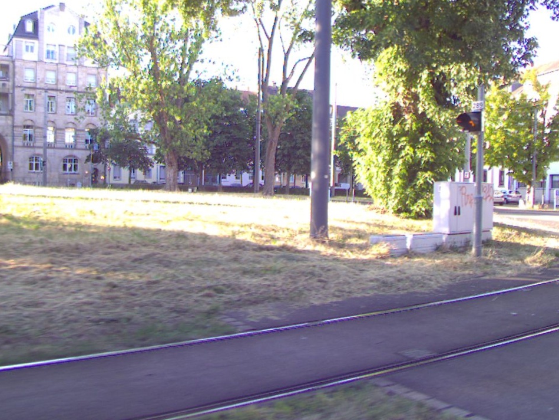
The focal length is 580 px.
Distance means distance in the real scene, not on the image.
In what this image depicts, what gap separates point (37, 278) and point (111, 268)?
0.99 m

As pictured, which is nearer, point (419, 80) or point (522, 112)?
point (419, 80)

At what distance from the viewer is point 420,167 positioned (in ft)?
54.6

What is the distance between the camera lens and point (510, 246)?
13.3m

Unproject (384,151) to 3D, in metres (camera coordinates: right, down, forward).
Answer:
(2.99, -1.64, 17.28)

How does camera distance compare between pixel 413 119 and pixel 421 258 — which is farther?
pixel 413 119

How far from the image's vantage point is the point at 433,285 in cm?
876

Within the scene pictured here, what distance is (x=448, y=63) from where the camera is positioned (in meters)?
17.0

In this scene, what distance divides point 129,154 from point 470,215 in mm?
61776

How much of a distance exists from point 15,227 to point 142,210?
401 centimetres

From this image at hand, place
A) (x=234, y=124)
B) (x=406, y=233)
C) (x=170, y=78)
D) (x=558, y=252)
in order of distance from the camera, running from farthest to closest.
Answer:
(x=234, y=124) > (x=170, y=78) > (x=558, y=252) > (x=406, y=233)

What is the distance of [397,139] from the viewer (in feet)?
55.6

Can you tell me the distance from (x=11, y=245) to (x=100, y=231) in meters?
1.47

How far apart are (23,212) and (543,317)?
9.50m

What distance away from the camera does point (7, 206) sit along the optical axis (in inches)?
492

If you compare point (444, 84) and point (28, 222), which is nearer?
point (28, 222)

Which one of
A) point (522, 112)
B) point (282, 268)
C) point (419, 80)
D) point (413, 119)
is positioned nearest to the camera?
point (282, 268)

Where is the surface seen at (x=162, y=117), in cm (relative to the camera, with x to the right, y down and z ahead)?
(-823, -626, 3985)

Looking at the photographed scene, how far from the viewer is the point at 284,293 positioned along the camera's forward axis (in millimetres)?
7386

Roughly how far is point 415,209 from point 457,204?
3806 mm

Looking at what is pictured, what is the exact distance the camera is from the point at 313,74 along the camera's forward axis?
1141 cm

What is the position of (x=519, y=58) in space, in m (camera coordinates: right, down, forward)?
(5.82, -3.59, 14.96)

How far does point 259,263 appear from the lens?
8.34 meters
